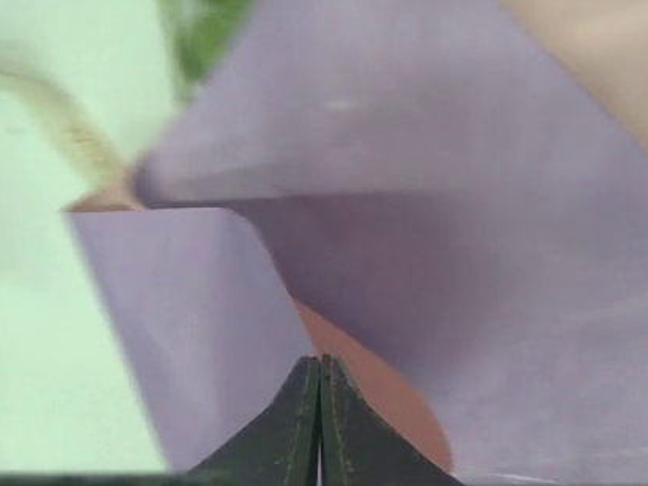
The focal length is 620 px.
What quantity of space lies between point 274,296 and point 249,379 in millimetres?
40

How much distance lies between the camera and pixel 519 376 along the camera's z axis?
270 millimetres

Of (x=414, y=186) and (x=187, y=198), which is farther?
(x=187, y=198)

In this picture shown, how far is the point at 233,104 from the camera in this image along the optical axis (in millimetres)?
325

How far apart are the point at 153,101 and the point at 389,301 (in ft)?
0.572

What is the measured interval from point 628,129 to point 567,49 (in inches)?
1.61

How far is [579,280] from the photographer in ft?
0.844

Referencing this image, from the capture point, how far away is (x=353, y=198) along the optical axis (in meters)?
0.300

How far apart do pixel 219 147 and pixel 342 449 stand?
264 mm

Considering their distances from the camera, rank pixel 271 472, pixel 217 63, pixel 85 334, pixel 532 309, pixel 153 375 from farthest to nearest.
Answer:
pixel 85 334 → pixel 217 63 → pixel 153 375 → pixel 532 309 → pixel 271 472

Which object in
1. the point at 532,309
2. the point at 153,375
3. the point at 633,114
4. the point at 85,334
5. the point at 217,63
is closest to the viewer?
the point at 633,114

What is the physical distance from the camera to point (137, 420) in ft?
1.224

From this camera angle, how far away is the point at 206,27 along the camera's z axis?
1.080 ft

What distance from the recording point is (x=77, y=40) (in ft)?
1.221

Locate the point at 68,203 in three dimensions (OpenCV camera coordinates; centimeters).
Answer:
(-16.0, -2.4, 38.6)

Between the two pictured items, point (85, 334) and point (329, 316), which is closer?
point (329, 316)

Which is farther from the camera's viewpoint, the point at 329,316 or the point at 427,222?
the point at 329,316

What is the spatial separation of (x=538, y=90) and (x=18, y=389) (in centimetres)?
38.3

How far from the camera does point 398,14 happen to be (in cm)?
28.3

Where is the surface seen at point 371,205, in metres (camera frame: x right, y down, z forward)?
(0.023, -0.018, 0.296)

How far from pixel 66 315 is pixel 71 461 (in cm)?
10.2

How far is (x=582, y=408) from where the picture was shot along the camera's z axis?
0.258 meters

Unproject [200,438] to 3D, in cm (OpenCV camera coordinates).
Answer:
(-6.0, 9.5, 29.0)
